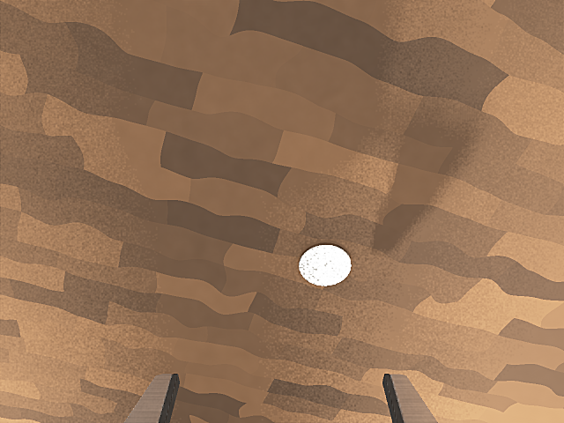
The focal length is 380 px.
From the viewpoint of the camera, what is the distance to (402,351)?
17.9 centimetres

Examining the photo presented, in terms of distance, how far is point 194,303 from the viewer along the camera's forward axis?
0.552 ft

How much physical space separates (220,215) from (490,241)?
10.3cm

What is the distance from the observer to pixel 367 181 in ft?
0.44

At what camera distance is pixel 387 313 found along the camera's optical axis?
0.17 m

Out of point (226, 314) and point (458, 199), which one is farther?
point (226, 314)

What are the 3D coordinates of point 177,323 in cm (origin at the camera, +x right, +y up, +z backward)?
(-4.8, -5.2, -17.5)

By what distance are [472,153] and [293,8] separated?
7.4cm

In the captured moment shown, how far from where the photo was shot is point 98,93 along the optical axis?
122 mm

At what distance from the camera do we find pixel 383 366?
18.5 centimetres

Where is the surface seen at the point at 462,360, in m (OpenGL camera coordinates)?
(0.086, -0.071, -0.181)

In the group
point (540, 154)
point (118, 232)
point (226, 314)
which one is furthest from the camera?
point (226, 314)

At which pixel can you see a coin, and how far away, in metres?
(324, 263), 0.152 metres

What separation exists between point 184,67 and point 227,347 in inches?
5.03

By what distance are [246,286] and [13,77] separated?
11.0 cm

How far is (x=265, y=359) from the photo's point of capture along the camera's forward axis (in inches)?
7.33

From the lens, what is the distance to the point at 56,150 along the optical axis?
13.3cm

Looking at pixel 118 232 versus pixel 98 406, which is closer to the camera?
pixel 118 232
